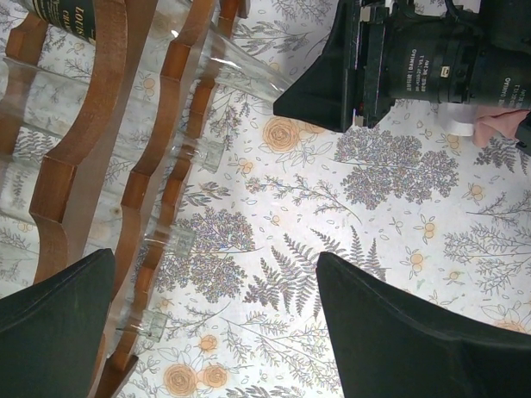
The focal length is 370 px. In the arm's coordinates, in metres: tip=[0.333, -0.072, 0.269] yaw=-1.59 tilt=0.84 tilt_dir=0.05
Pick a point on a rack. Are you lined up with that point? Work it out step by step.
Rack: pixel (66, 193)
Spot straight below the gripper: (239, 220)
Error right in the image ≈ -0.071 m
Error up in the image ≈ 0.027 m
Image right, in the arm's axes = (cos(yaw), sin(yaw)) = (cos(-1.59), sin(-1.59)) = (-0.019, -1.000)
Image up, in the arm's axes = (-sin(yaw), cos(yaw)) = (1.000, -0.019)
Move = error right × image right + error up × image up = -0.071 × (-0.019, -1.000) + 0.027 × (1.000, -0.019) = (0.028, 0.070) m
Target = tip + move = (0.333, -0.072) + (0.028, 0.070) = (0.361, -0.002) m
Distance to move = √(0.028² + 0.070²) = 0.075 m
Lined up (within 0.02 m)? 0.075 ≥ 0.02, so no
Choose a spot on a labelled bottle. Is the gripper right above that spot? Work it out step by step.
Labelled bottle: pixel (44, 101)
Spot straight below the gripper: (239, 220)
Error right in the image ≈ -0.216 m
Error up in the image ≈ 0.133 m
Image right, in the arm's axes = (cos(yaw), sin(yaw)) = (cos(-1.59), sin(-1.59)) = (-0.019, -1.000)
Image up, in the arm's axes = (-sin(yaw), cos(yaw)) = (1.000, -0.019)
Move = error right × image right + error up × image up = -0.216 × (-0.019, -1.000) + 0.133 × (1.000, -0.019) = (0.137, 0.213) m
Target = tip + move = (0.333, -0.072) + (0.137, 0.213) = (0.470, 0.141) m
Distance to move = √(0.137² + 0.213²) = 0.253 m
Lined up (within 0.02 m)? 0.253 ≥ 0.02, so no
